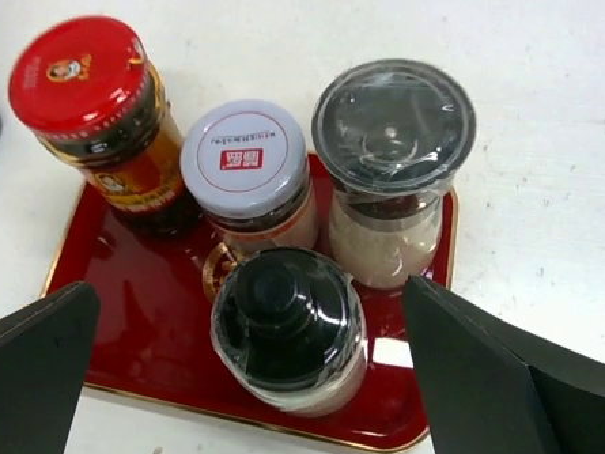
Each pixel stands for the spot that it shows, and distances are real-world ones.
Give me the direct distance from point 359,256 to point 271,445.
Roughly 0.115m in a straight line.
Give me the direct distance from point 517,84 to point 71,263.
Roughly 0.318m in a straight line.
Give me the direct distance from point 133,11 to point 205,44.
Roughly 0.079m in a straight line.
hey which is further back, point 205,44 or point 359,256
Point 205,44 is further away.
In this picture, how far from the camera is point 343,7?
Depth: 0.412m.
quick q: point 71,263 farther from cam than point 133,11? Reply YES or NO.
NO
